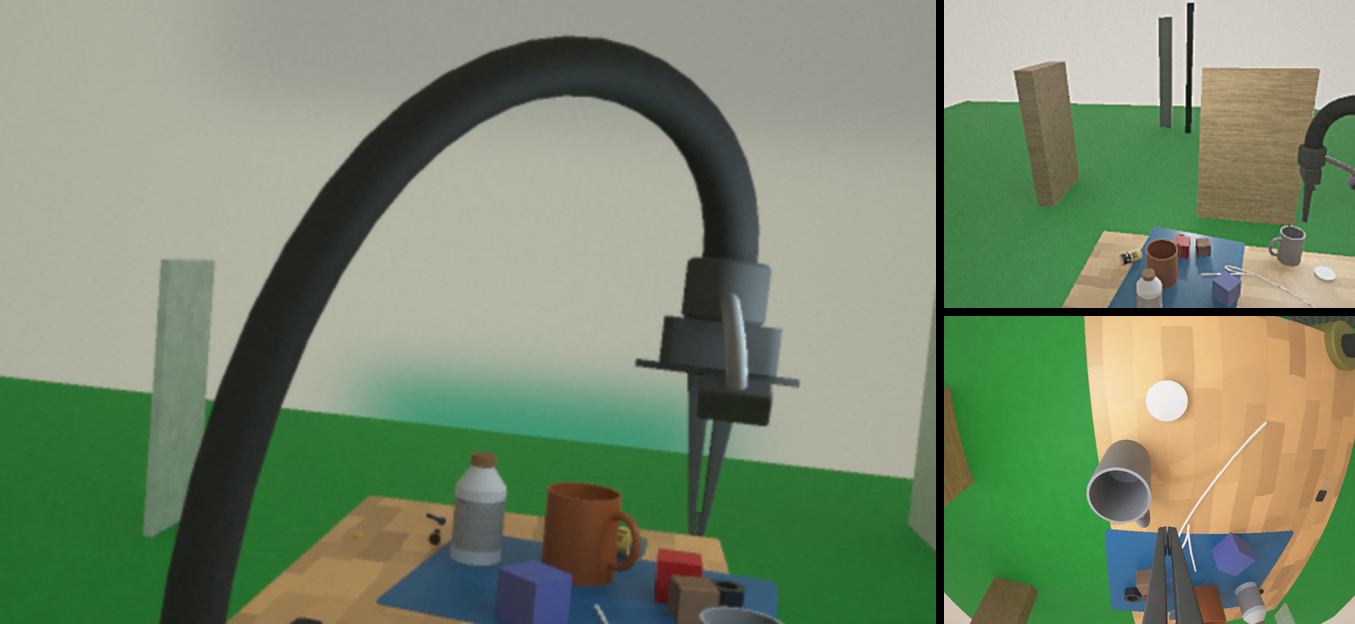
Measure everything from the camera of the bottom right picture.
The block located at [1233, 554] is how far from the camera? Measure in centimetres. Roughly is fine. From the lens, the block located at [1233, 554] is about 31 cm away.
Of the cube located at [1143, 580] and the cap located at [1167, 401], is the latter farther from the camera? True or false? False
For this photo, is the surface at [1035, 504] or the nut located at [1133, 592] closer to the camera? Measured from the camera, the closer of the surface at [1035, 504] and the nut located at [1133, 592] is the nut located at [1133, 592].
